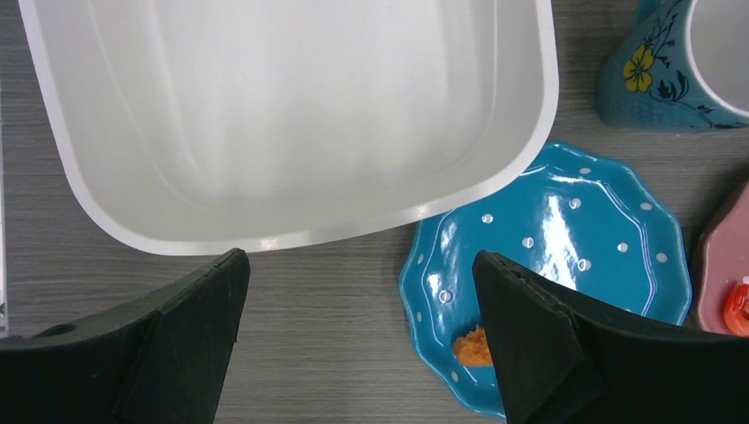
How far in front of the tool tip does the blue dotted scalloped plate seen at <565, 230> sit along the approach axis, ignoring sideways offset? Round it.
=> 8 cm.
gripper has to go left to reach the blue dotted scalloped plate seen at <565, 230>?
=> No.
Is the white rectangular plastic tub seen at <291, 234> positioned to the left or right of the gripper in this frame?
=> Left.
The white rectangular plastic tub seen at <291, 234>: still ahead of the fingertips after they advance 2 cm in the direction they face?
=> Yes.
